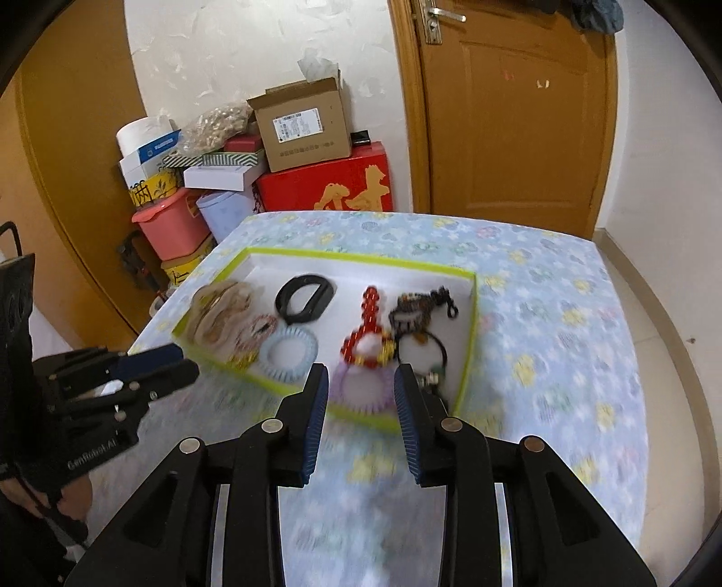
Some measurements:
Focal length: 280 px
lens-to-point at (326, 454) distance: 17.8 centimeters
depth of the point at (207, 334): 24.9 centimeters
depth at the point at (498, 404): 18.2 centimeters
